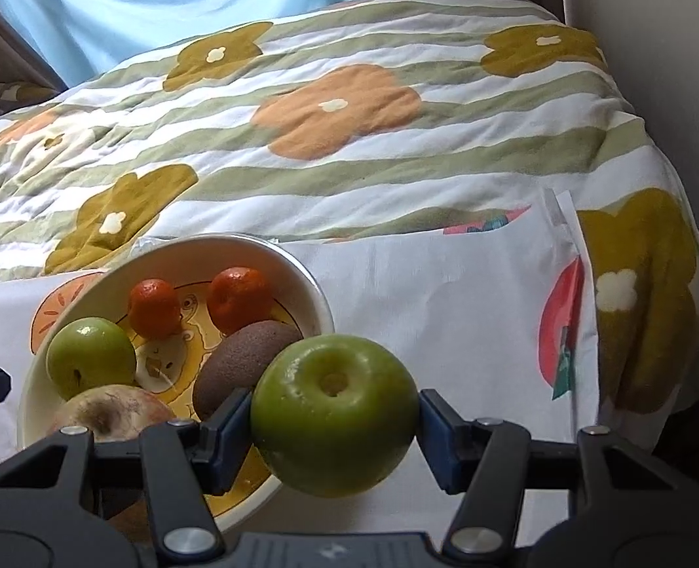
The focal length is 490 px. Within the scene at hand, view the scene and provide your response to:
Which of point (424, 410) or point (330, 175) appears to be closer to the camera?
point (424, 410)

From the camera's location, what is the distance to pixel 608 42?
927mm

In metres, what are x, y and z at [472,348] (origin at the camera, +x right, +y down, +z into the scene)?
(0.066, 0.034, 0.253)

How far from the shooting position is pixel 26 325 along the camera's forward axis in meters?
0.345

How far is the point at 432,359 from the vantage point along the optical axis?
0.255 meters

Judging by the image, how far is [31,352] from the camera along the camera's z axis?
32.4cm

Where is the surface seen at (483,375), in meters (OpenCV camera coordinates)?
(0.069, 0.046, 0.241)

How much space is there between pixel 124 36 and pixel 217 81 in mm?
758

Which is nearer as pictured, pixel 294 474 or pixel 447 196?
pixel 294 474

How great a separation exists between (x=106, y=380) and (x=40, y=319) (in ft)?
0.551

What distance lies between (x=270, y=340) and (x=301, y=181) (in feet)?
1.574

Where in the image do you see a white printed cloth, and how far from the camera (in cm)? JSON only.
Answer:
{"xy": [430, 301], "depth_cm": 28.0}

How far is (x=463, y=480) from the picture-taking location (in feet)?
0.316

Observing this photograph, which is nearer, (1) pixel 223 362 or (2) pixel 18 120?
(1) pixel 223 362

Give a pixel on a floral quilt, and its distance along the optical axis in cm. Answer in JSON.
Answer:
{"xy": [325, 130], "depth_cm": 74.7}

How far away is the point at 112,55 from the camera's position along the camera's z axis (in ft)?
4.725

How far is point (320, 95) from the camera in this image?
0.826m

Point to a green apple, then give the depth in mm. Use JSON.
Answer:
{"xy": [335, 415], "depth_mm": 116}

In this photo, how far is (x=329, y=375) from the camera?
126 millimetres

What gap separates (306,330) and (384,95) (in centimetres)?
63.7
